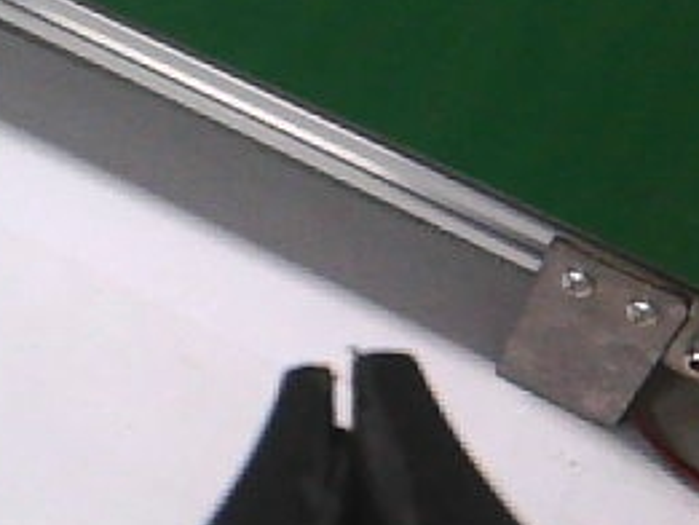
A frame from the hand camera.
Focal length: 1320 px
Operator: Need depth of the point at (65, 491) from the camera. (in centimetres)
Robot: ~32.7 cm
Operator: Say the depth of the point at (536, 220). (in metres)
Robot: ~0.300 m
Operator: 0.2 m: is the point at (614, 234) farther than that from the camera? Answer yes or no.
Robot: yes
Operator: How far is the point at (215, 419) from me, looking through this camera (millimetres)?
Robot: ~340 mm
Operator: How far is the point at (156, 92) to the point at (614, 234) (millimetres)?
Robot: ~114 mm
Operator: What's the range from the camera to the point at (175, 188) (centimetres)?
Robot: ~37.0 cm
